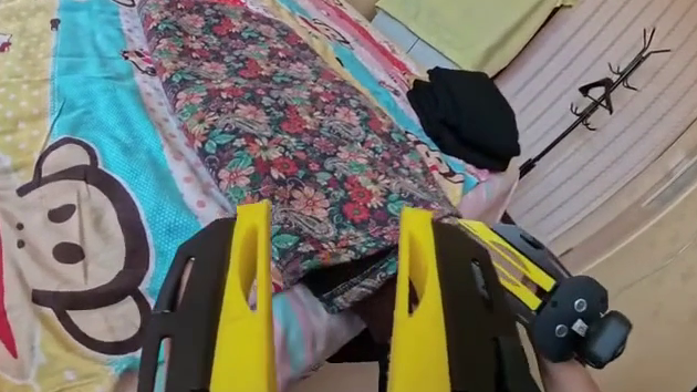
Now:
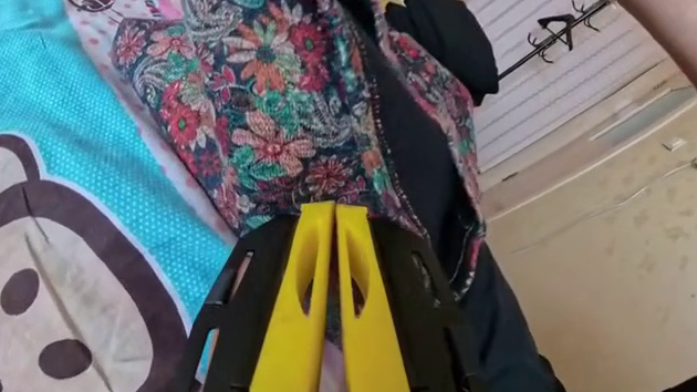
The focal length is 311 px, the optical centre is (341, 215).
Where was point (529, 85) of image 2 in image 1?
[578, 156]
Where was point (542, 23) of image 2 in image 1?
[583, 91]
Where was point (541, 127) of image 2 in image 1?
[593, 199]
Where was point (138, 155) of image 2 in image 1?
[158, 160]
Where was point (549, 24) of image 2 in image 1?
[589, 91]
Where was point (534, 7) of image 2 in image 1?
[575, 76]
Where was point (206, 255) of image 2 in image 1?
[185, 221]
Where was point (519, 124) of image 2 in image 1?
[571, 197]
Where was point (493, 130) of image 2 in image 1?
[546, 205]
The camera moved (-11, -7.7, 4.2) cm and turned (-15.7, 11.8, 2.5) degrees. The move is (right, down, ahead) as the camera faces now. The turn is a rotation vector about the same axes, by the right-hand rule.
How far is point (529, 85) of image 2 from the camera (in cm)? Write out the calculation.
Match in image 1: (578, 156)
Lens distortion: too large to triangulate
Estimated depth ≈ 225.5 cm
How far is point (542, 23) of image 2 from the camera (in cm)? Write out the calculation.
Match in image 1: (583, 91)
Lens distortion: too large to triangulate
Estimated depth ≈ 180.1 cm
